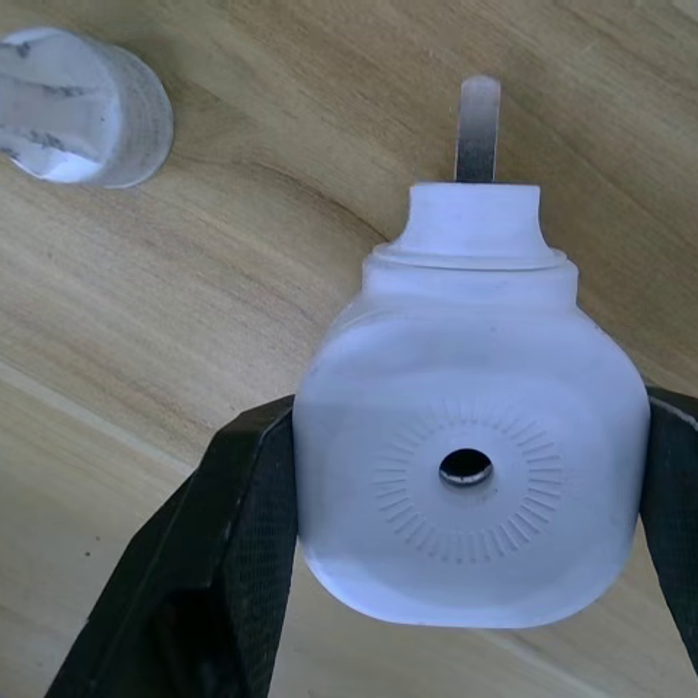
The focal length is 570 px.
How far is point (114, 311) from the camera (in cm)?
13.1
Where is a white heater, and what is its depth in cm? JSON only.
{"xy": [468, 463], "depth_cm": 8.9}
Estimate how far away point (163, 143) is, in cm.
11.6
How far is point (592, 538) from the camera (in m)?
0.087
